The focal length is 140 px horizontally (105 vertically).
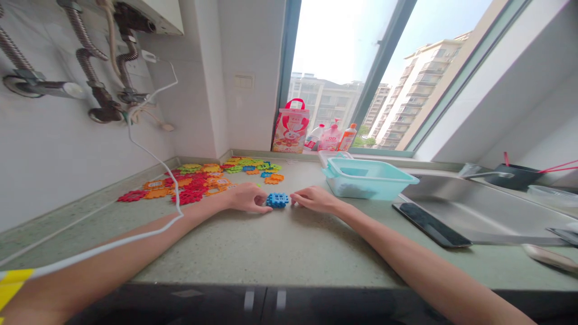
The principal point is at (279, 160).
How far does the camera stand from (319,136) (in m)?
0.79

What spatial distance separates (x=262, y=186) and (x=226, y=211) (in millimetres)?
159

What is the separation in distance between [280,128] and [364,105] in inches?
18.83

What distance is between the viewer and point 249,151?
76.0 centimetres

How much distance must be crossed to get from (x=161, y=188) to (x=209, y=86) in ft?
1.53

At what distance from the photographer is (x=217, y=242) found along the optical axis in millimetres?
283

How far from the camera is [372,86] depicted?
0.68 meters

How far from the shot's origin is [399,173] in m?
0.47

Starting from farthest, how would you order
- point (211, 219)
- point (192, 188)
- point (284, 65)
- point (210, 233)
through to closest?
point (284, 65) → point (192, 188) → point (211, 219) → point (210, 233)

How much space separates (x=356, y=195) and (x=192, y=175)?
578 millimetres

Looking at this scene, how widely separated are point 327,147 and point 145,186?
0.79 meters

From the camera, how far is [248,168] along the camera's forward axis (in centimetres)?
61.1

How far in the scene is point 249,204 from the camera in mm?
349

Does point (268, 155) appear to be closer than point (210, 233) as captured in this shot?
No

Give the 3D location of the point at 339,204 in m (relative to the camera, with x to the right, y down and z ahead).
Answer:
(0.143, 0.138, 0.333)

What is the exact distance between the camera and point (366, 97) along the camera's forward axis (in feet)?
2.32

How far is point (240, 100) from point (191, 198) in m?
0.55

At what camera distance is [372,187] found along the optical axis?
42.7 cm

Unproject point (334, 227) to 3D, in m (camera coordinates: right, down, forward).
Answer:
(0.132, 0.216, 0.338)

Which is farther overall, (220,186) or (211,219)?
(220,186)

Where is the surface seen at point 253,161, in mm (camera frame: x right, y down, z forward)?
(-129, 4, 685)

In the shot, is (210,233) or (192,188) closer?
(210,233)

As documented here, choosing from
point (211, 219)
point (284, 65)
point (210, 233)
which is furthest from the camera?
point (284, 65)
